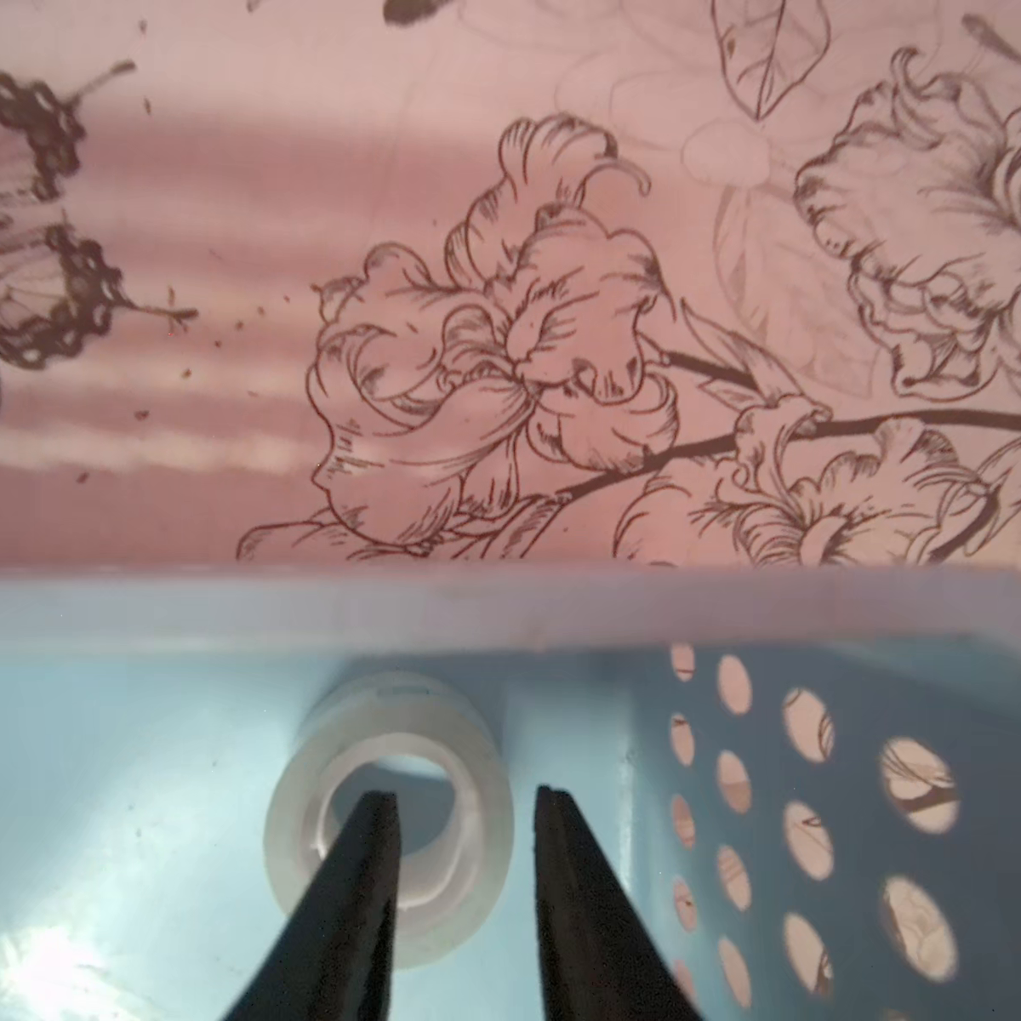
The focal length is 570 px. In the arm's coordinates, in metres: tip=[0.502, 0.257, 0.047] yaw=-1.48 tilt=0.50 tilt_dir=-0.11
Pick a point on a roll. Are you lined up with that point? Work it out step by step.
Roll: pixel (387, 714)
Where the gripper would land: (463, 792)
Gap right in the image ≈ -0.015 m
Gap up in the image ≈ 0.013 m
Image right, in the arm's axes = (cos(yaw), sin(yaw)) = (cos(-1.48), sin(-1.48)) = (0.091, -0.996)
Image up, in the arm's axes = (-sin(yaw), cos(yaw)) = (0.996, 0.091)
Move = gap right × image right + gap up × image up = -0.015 × (0.091, -0.996) + 0.013 × (0.996, 0.091) = (0.012, 0.016) m
Target = tip + move = (0.502, 0.257) + (0.012, 0.016) = (0.514, 0.273) m
Length of the move = √(0.012² + 0.016²) = 0.02000 m
Lined up (within 0.02 m)? 0.02000 ≥ 0.02, so no
